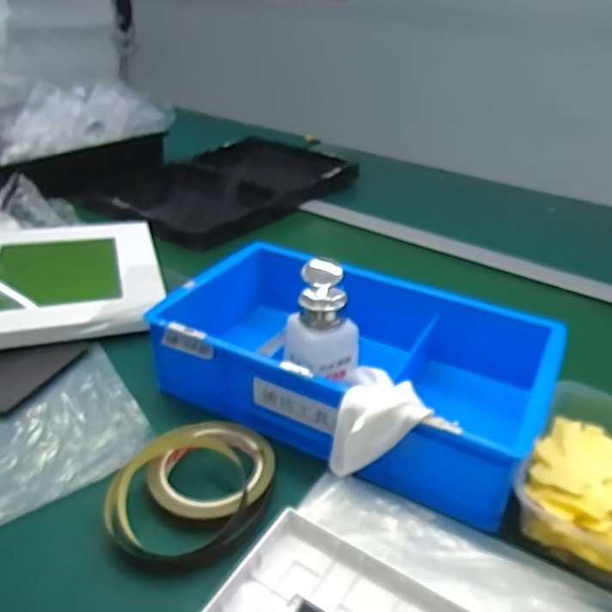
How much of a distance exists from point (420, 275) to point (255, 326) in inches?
18.97

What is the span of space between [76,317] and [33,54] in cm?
112.3

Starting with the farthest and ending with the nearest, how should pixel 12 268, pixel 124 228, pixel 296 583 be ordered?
pixel 124 228, pixel 12 268, pixel 296 583

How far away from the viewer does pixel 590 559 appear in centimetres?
37.6

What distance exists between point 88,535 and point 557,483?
0.351 meters

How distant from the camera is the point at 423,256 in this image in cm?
105.4

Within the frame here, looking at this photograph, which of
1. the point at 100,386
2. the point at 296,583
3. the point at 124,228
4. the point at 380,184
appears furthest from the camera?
the point at 380,184

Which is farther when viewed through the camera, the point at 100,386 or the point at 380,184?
the point at 380,184

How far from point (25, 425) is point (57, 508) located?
0.342 ft

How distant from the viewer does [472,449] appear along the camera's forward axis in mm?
387

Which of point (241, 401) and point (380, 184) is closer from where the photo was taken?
point (241, 401)

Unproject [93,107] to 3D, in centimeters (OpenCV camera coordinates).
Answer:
(-41.4, -38.5, 107.7)

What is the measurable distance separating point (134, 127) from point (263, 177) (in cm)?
25.8

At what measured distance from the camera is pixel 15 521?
41.6 centimetres

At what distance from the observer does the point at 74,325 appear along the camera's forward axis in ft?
2.006

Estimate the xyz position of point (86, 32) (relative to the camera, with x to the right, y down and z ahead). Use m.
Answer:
(-0.581, -0.724, 1.465)

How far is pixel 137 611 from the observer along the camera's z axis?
37.8 centimetres

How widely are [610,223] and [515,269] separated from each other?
0.176m

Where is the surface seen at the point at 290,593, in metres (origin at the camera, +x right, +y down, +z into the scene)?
(-0.010, 0.187, 0.361)

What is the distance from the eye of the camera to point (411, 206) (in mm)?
1110

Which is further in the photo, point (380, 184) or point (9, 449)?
point (380, 184)

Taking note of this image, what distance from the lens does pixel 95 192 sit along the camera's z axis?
938mm

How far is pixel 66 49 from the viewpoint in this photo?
1.444 meters
